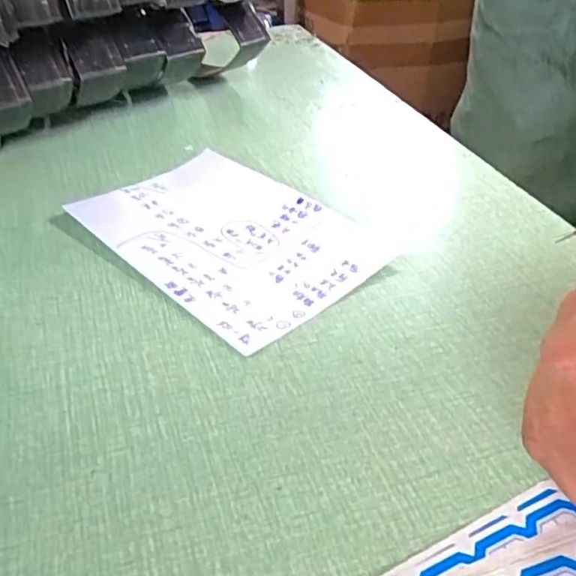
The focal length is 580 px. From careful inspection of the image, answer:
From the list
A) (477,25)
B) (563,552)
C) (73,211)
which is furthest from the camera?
(477,25)

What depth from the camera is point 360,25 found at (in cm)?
136.7

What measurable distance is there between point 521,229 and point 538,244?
16mm

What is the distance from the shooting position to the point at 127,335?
24.4cm

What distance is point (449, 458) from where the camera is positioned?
0.636ft

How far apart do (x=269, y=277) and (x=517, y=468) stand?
0.14 meters

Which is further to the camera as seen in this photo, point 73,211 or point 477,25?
point 477,25

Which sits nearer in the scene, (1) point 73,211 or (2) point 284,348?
(2) point 284,348

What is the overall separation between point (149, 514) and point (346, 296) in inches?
5.05

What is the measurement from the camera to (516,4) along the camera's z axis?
1094 millimetres

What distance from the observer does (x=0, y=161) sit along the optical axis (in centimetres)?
37.0

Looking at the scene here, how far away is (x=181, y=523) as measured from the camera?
175 mm

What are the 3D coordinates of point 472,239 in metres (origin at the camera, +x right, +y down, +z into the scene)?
(0.095, -0.025, 0.302)

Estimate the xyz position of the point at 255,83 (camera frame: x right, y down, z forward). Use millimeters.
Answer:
(-28, -173, 493)

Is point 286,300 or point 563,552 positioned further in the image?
point 286,300

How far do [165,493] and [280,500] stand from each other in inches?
1.43

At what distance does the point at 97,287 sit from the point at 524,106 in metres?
1.08

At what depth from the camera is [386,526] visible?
17.4cm

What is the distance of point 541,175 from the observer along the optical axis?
1.14 metres

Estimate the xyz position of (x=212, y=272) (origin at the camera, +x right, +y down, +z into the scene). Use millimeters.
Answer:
(-36, -7, 277)

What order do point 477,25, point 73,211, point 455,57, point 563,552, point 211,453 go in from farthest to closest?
point 455,57, point 477,25, point 73,211, point 211,453, point 563,552

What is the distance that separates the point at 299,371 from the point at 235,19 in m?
0.33

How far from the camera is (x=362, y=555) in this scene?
0.549 feet
